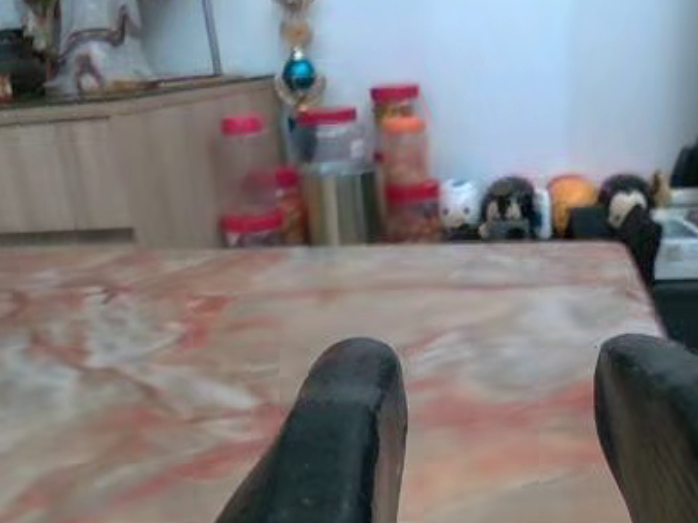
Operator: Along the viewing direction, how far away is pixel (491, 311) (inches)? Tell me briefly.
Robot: Roughly 23.3 inches.
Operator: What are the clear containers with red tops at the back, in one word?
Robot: Jars
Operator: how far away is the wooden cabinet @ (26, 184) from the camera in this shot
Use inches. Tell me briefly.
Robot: It's roughly 41.6 inches from the lens.
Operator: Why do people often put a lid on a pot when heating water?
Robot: A lid traps heat and steam, so the water boils sooner.
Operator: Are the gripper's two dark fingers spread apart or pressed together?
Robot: They are spread apart, with a wide gap between them.
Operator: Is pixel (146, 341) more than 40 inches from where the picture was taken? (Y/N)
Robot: N.
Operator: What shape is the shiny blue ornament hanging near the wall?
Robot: It is round, like a ball.
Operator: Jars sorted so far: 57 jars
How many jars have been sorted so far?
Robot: 57 jars
